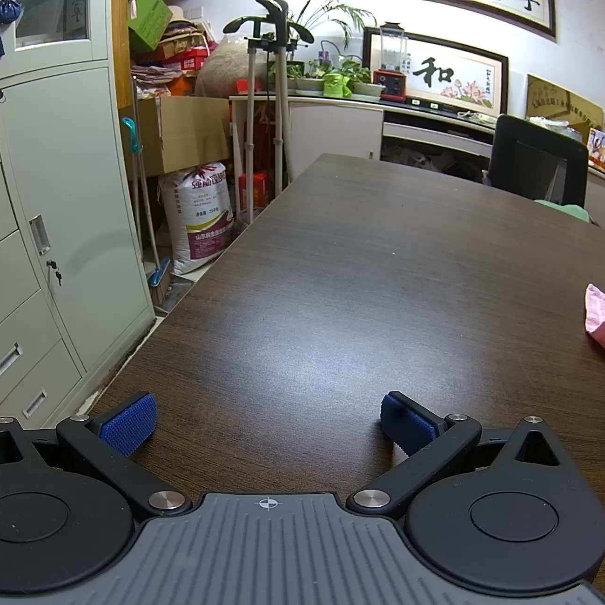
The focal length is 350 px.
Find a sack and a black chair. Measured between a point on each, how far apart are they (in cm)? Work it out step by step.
Sack: at (202, 214), depth ≈ 148.9 cm
Black chair: at (537, 158), depth ≈ 94.9 cm
Offset across the image ≈ 135.7 cm
Depth offset = 148.9 - 94.9 = 54.0 cm
Total distance = √(offset across the image² + depth offset²) = √(135.7² + 54.0²) = 146.0 cm
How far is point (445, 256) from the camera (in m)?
0.27
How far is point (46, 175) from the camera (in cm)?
69.4
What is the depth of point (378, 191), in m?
0.40
